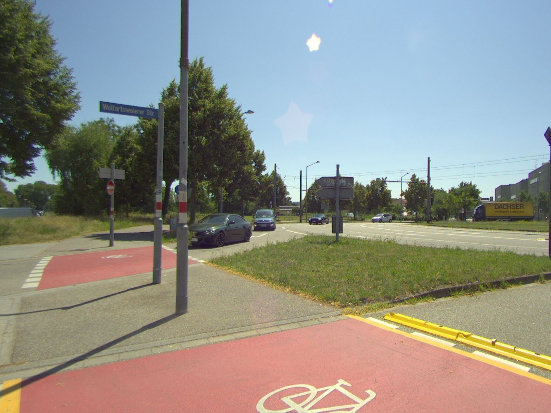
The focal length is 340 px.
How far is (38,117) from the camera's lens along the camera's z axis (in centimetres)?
1691

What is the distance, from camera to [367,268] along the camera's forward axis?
7.07 meters

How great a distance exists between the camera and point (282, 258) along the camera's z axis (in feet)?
30.3

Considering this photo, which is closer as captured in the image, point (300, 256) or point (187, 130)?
point (300, 256)

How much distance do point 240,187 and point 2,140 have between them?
31357 millimetres

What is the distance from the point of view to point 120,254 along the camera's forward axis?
36.5 ft

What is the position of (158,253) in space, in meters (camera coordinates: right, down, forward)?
(-3.92, 1.51, 11.61)

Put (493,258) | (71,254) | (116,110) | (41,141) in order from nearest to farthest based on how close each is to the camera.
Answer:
(116,110), (493,258), (71,254), (41,141)

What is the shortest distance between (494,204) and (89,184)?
6187 centimetres

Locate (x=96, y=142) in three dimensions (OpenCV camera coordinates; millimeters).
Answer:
(-18046, -6232, 35348)

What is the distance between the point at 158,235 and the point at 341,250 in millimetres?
12203

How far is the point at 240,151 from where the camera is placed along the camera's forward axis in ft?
81.5

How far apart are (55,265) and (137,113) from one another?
4.93 metres

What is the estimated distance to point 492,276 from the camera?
6.58m

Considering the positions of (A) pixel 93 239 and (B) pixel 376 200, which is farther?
(B) pixel 376 200

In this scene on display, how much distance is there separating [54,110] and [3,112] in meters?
2.23

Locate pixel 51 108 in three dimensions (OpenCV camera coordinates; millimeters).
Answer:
(-11128, -4672, 17538)

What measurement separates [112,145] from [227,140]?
22.3m

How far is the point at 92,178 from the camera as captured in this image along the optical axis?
3597 cm

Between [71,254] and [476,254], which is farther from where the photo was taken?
[71,254]

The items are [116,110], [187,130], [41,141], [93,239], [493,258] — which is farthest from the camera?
[187,130]

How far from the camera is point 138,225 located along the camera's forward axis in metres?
27.4

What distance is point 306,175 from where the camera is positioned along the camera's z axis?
198ft
